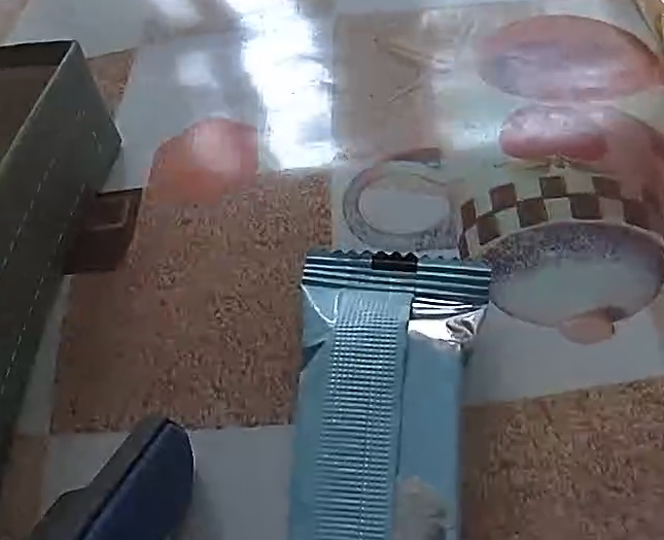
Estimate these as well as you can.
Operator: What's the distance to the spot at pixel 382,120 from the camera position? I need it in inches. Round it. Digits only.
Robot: 6
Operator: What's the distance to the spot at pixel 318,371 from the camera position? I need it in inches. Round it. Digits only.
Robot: 4
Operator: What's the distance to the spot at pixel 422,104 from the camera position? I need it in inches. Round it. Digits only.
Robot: 6
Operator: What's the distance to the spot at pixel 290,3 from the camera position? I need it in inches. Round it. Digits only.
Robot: 8
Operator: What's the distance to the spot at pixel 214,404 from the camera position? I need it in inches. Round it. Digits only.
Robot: 5
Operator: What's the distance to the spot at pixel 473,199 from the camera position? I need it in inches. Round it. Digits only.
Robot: 5
